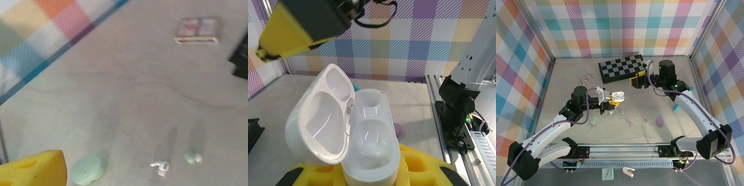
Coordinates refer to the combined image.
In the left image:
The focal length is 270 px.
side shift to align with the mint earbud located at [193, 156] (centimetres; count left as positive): -5.8
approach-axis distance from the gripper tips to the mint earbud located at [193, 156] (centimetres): 22.6
